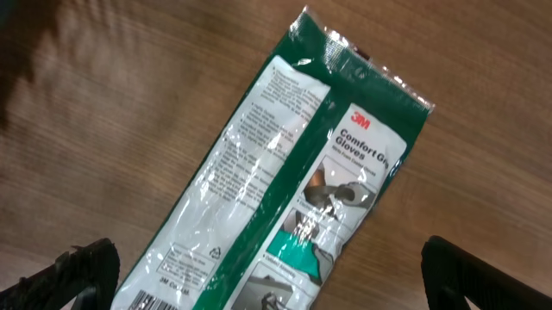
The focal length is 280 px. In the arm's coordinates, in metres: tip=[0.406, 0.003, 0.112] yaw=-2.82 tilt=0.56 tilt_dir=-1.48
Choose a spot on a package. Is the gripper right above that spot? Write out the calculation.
Package: pixel (309, 151)
Going straight down, the gripper lands at: (252, 214)
Offset right in the image ≈ 0.042 m
Offset up in the image ≈ 0.048 m
Image right, in the arm's axes = (cos(yaw), sin(yaw)) = (cos(-2.82), sin(-2.82)) = (-0.949, -0.316)
Image up, in the arm's axes = (-sin(yaw), cos(yaw)) = (0.316, -0.949)
Move = offset right × image right + offset up × image up = 0.042 × (-0.949, -0.316) + 0.048 × (0.316, -0.949) = (-0.025, -0.059) m
Goal = tip + move = (0.406, 0.003) + (-0.025, -0.059) = (0.381, -0.056) m
Length of the move = √((-0.025)² + (-0.059)²) = 0.064 m
Lined up (within 0.02 m)? 0.064 ≥ 0.02, so no
